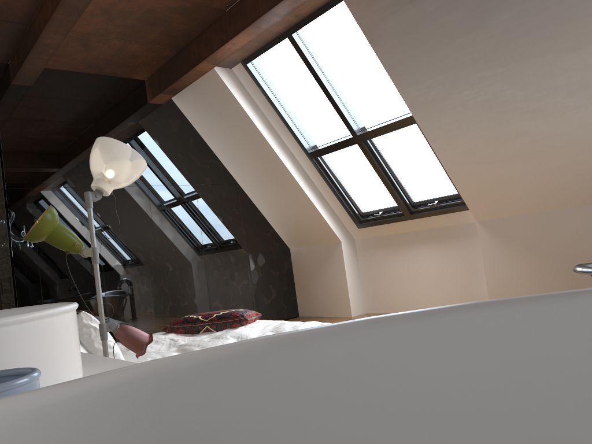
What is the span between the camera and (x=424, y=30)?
4201 millimetres

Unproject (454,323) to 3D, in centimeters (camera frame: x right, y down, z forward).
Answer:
(7, 4, 21)

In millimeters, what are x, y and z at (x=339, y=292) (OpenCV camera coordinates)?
(587, 952, 6890)

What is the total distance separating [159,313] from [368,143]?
10.5 feet

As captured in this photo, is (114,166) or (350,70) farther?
(350,70)

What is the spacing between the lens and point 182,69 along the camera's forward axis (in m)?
5.76

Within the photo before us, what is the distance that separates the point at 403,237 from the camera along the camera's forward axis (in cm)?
634

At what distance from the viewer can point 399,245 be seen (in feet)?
21.0

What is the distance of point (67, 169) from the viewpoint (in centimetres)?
576

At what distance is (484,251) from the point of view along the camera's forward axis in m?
5.24

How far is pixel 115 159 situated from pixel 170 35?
11.5ft

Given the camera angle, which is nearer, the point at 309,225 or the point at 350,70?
the point at 350,70

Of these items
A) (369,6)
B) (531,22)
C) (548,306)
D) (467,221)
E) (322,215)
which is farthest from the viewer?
(322,215)

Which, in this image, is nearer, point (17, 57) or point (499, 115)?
point (499, 115)

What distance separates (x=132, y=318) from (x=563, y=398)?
20.4 feet

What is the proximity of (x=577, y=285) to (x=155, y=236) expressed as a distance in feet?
15.1

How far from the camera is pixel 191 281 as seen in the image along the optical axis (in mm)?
6546

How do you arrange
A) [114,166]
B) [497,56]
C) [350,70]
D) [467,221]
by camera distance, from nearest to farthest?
[114,166]
[497,56]
[350,70]
[467,221]

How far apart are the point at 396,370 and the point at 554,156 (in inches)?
184

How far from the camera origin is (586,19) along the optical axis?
11.5ft

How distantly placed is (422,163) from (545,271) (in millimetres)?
1641

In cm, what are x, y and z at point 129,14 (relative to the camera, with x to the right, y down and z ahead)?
(-156, -196, 482)

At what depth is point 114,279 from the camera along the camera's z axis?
593cm
